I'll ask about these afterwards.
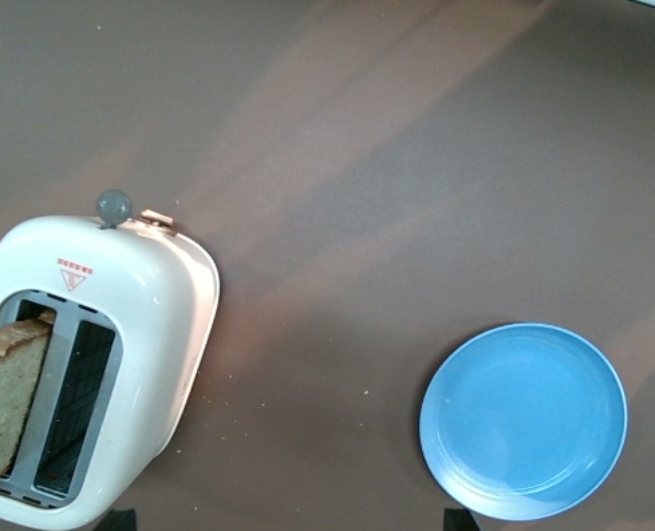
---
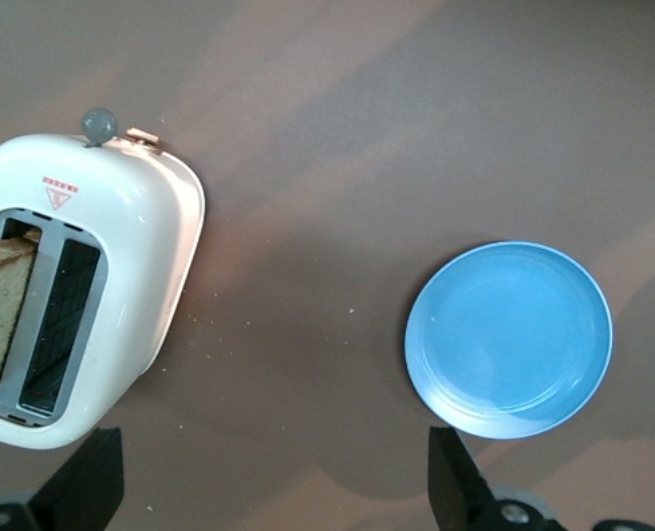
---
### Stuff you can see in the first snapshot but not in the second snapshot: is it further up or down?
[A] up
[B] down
[A]

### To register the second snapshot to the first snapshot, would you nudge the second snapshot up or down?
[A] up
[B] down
[B]

